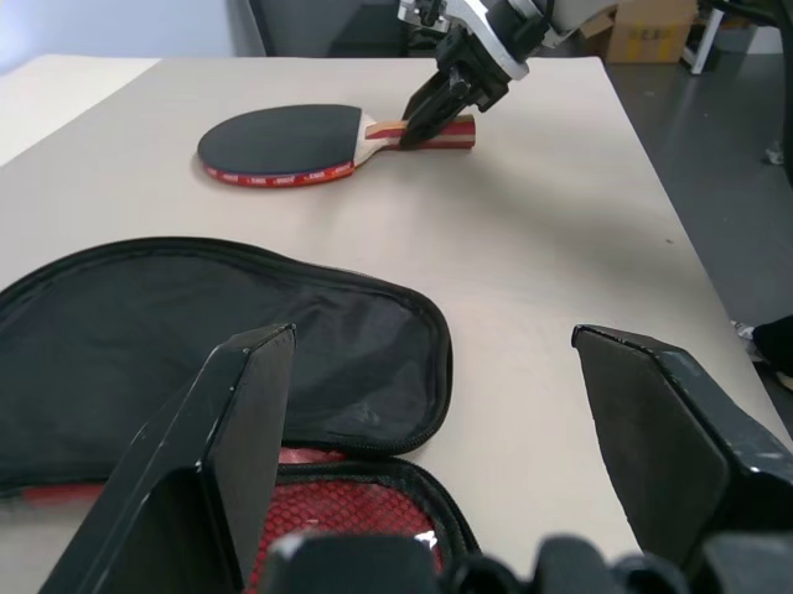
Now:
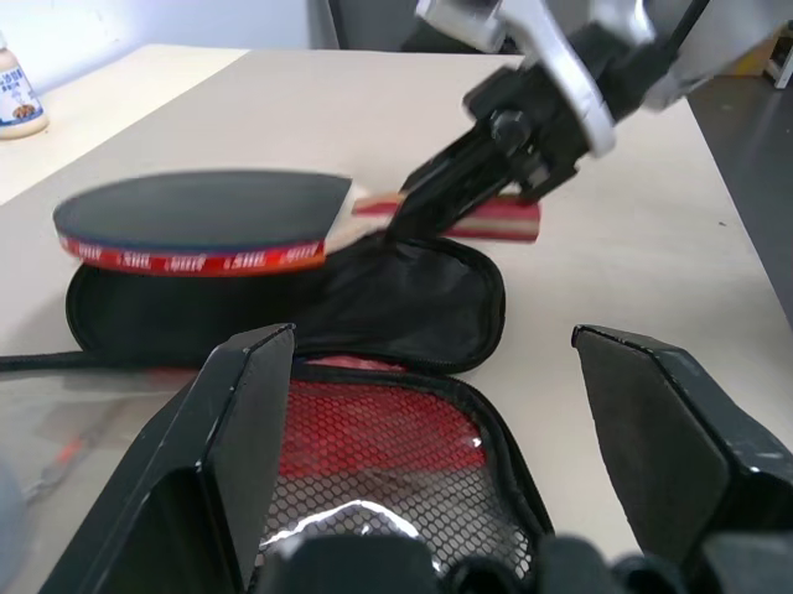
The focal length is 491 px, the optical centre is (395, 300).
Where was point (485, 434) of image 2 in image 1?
[439, 529]
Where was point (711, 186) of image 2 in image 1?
[653, 198]
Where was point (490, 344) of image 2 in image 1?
[439, 410]
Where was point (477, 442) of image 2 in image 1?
[432, 540]
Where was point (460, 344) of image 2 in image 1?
[405, 414]
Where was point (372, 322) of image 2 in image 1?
[304, 393]
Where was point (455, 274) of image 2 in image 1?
[395, 322]
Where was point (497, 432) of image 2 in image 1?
[453, 525]
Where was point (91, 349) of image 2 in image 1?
out of view
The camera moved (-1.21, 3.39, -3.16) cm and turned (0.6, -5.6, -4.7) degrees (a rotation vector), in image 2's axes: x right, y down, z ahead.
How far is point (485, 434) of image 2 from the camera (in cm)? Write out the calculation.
In image 1: (439, 529)
Lens distortion: small
With the camera's turn undone = (439, 529) rotated by (-0.6, 5.6, 4.7) degrees = (469, 543)
Shift in y = 543 − 434 = 109 px
Pixels from centre = 543 − 300 = 243 px
Depth = (focal length × move down − pixels from centre × move ahead) ÷ shift = (491 × 3.39 − 243 × (-3.16)) ÷ 109 = (1664.49 − (-767.88)) ÷ 109 = 2432.37 ÷ 109 = 22.3 cm
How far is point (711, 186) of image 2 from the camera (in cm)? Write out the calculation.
In image 1: (653, 198)
Lens distortion: small
With the camera's turn undone = (653, 198) rotated by (-0.6, 5.6, 4.7) degrees = (725, 222)
Shift in y = 222 − 186 = 36 px
Pixels from centre = 222 − 300 = -78 px
Depth = (focal length × move down − pixels from centre × move ahead) ÷ shift = (491 × 3.39 − (-78) × (-3.16)) ÷ 36 = (1664.49 − 246.48) ÷ 36 = 1418.01 ÷ 36 = 39.4 cm
